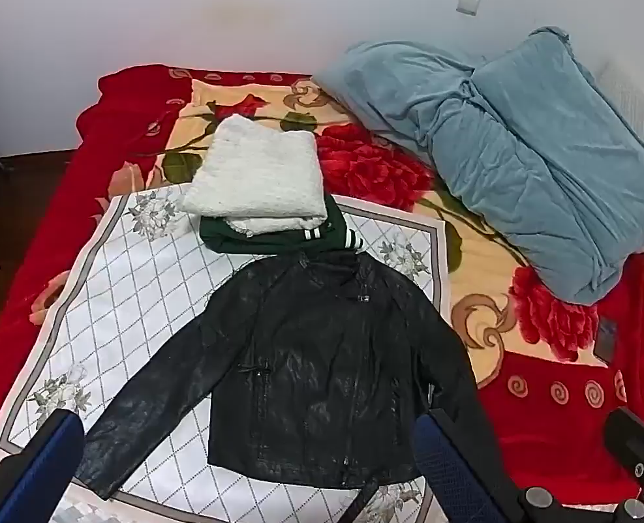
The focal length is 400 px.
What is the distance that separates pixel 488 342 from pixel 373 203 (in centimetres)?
53.7

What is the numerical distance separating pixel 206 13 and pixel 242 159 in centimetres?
85.8

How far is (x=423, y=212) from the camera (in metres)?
1.241

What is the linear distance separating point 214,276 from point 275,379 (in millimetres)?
331

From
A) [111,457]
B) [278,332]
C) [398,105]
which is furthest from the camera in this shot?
[398,105]

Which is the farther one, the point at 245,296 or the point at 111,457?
the point at 245,296

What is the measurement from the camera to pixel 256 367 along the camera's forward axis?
0.887 m

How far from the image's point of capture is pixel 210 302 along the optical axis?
38.01 inches

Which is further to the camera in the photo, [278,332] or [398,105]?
[398,105]

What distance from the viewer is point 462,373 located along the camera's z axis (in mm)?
903

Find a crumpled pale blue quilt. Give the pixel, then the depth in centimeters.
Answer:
(537, 159), 116.0 centimeters

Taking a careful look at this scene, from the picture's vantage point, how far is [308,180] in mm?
1030

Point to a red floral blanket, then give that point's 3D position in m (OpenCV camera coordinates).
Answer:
(564, 407), at (0.707, 0.381, 0.914)

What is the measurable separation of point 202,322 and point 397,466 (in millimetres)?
573

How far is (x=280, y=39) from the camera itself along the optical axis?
151.5cm

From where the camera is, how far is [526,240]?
1149mm

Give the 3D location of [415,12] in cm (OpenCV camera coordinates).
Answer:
(44.3, -104.7, 141.2)

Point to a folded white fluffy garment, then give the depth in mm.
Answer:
(257, 179), 1004 mm

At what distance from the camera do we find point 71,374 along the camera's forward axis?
2.531 ft

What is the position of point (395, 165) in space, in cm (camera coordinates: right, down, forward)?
(26.4, -33.2, 134.4)
